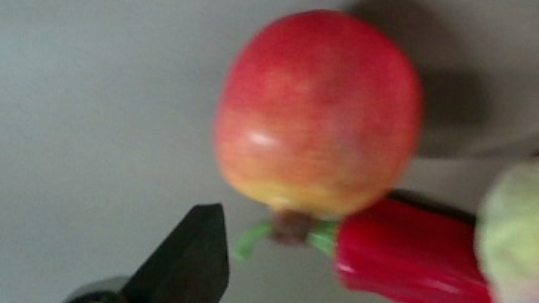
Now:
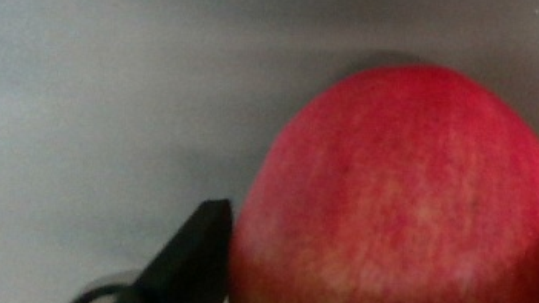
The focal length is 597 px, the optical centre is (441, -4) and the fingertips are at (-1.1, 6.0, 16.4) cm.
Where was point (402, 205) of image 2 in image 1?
[292, 85]
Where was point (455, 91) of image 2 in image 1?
[324, 23]
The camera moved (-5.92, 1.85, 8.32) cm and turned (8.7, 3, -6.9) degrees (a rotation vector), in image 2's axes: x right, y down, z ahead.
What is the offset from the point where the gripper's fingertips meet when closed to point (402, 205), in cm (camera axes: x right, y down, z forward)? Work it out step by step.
Same point in image 1: (292, 85)
Lens distortion: small
Without the rotation = (292, 85) rotated by (-8.7, -3, 6.9) degrees = (237, 161)
Shift in x = 237 - 402 = -165 px
Pixels from centre = 237 - 441 = -204 px
Depth = (focal length * move right - pixels from centre * move ahead) / shift = (597 * (-5.92) - (-204) * 8.32) / (-165) = (-3534.24 - (-1697.28)) / (-165) = -1836.96 / (-165) = 11.1 cm
Right of the camera = (x - centre x) * depth / focal length = (402 - 441) * 11.1 / 597 = -0.7 cm
Down from the camera = (y - centre y) * depth / focal length = (205 - (-4)) * 11.1 / 597 = 3.9 cm
From the fingertips = (right, down, depth) - fingertips = (-0.7, 3.9, 11.1) - (-1.1, 6.0, 16.4) = (0.4, -2.1, -5.3) cm
Between the fingers? no
